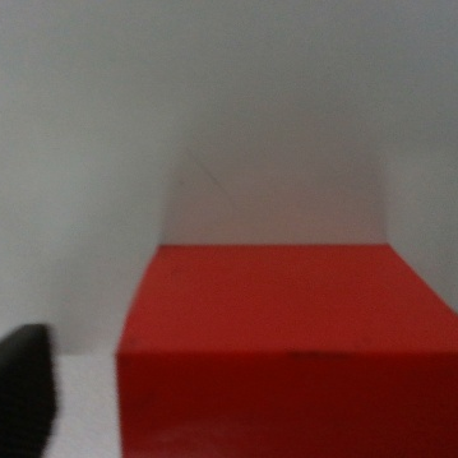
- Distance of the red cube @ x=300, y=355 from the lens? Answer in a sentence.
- The estimated depth of the red cube @ x=300, y=355 from the camera is 3.1 inches.
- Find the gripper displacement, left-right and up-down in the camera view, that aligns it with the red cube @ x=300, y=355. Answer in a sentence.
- Along its own axes, the gripper should go toward the red cube @ x=300, y=355 by 0.1 inches to the right and 1.1 inches up.
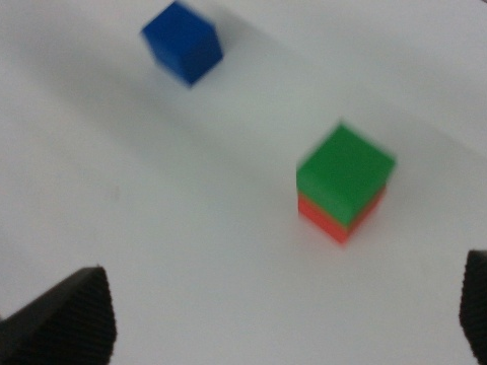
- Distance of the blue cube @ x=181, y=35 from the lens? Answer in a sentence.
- The estimated depth of the blue cube @ x=181, y=35 from the camera is 16.9 inches.
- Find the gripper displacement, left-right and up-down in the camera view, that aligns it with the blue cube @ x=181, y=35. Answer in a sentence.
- Along its own axes, the gripper should go toward the blue cube @ x=181, y=35 by 3.6 inches to the left and 2.1 inches up.
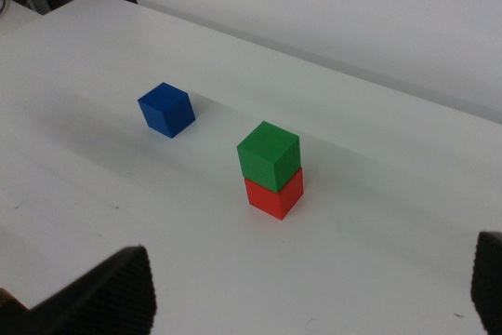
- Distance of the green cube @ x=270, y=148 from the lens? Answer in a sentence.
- The estimated depth of the green cube @ x=270, y=148 from the camera is 17.6 inches.
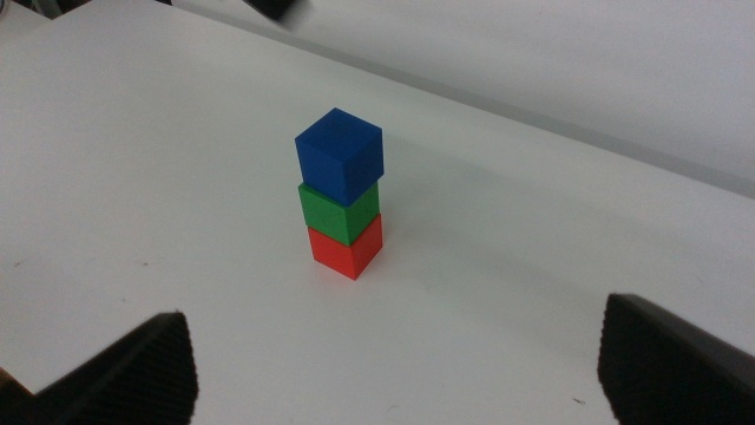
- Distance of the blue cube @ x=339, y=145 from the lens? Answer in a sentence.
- The estimated depth of the blue cube @ x=339, y=145 from the camera is 16.4 inches.
